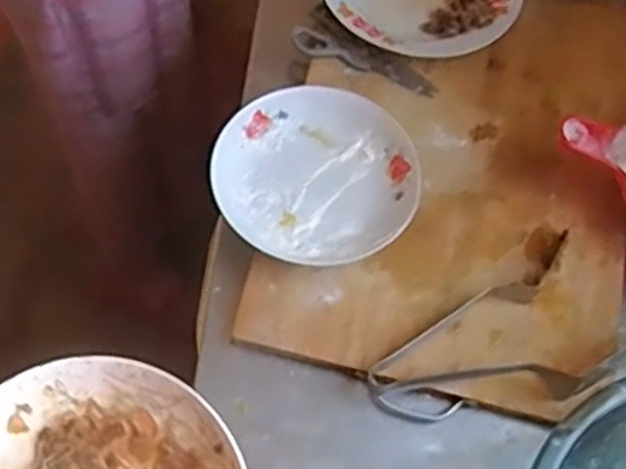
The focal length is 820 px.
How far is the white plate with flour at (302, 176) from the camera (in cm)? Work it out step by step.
Opposite edges: (209, 175), (422, 175)
Real size ≈ 19.9 cm
Apparent size = 422 − 209 = 213 px
Depth = focal length × real size / apparent size = 820 × 19.9 / 213 = 76.6 cm
